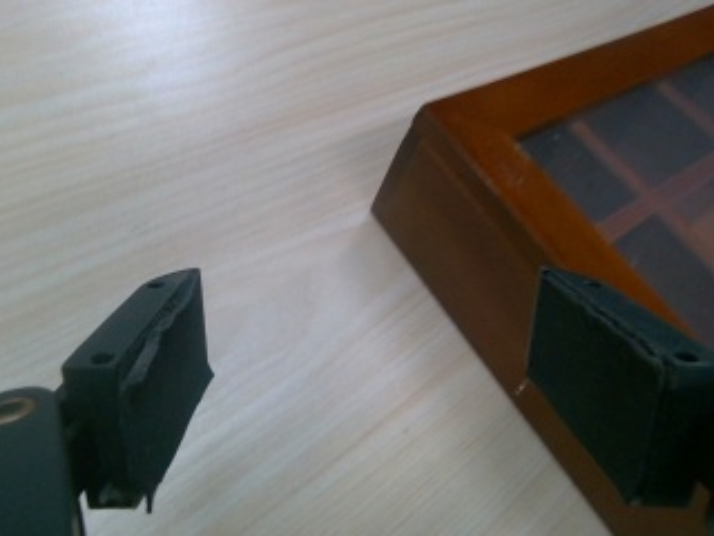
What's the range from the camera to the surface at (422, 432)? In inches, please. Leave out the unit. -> 6.8
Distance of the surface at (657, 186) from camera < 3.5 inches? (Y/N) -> N.
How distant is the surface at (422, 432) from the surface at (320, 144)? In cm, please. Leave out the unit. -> 13.4
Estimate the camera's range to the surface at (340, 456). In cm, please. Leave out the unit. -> 16.2
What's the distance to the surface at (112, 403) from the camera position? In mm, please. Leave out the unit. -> 63
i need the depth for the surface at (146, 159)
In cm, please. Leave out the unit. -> 19.7
